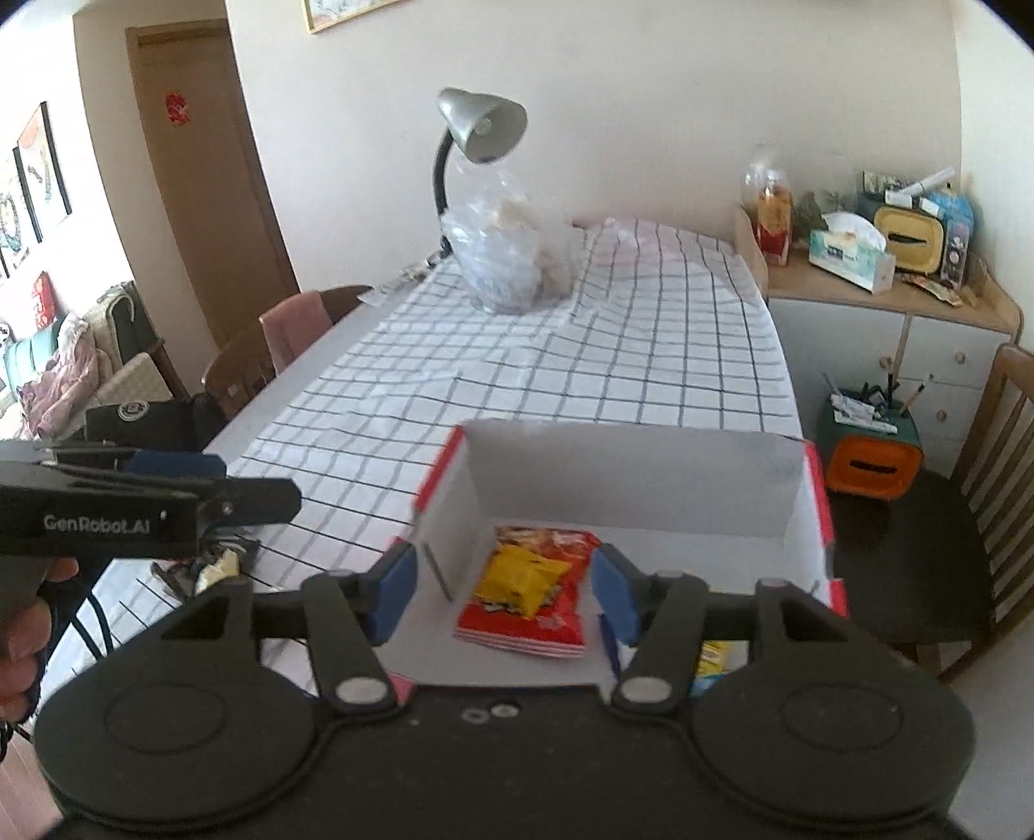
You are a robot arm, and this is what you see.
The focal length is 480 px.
Looking at the gripper camera image, is the yellow packet at 518,579 wider than 4 inches? (yes/no) no
Is the yellow packet at 518,579 farther from the camera or closer to it than the cluttered sideboard at 848,333? closer
With the yellow packet at 518,579 as reference, answer right or left: where is the cluttered sideboard at 848,333 in the image? right
Would a robot that picked up the red snack packet at 554,631 and carried it to the cluttered sideboard at 848,333 need to move it farther from the camera or closer to the camera? farther
On the screen, to get to the cluttered sideboard at 848,333, which vertical direction does the red snack packet at 554,631 need to take? up
in this photo, which way does the cluttered sideboard at 848,333 have to slide to end up at the red snack packet at 554,631: right or left? left
On the screen, to get to the yellow packet at 518,579, which vertical direction does the cluttered sideboard at 848,333 need to take? down
